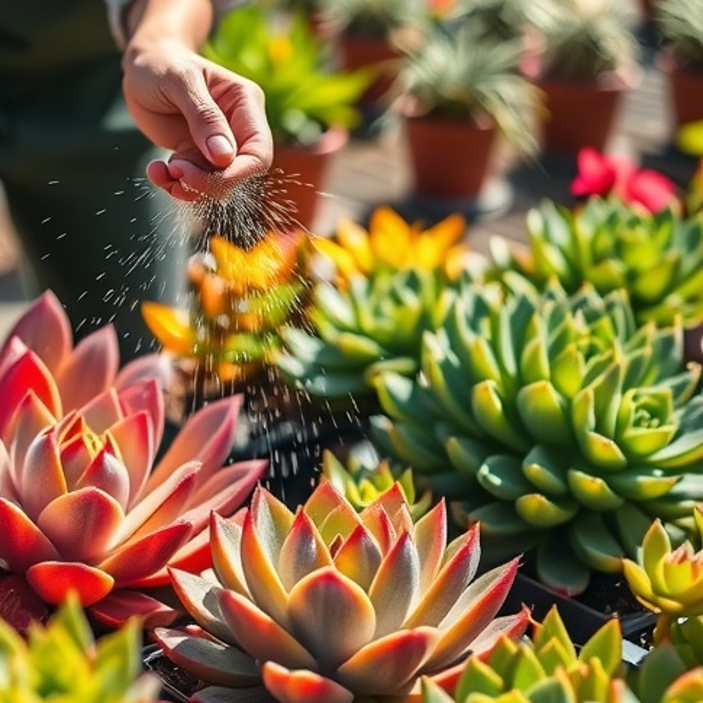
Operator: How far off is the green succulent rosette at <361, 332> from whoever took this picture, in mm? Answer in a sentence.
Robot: Seen from the camera, the green succulent rosette at <361, 332> lies at a depth of 1382 millimeters.
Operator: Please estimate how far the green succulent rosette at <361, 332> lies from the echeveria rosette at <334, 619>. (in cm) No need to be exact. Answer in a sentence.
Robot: The segment joining the green succulent rosette at <361, 332> and the echeveria rosette at <334, 619> has a length of 39 centimeters.
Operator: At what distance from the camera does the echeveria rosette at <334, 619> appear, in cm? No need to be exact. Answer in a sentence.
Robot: From the viewpoint of this photo, the echeveria rosette at <334, 619> is 102 centimeters away.
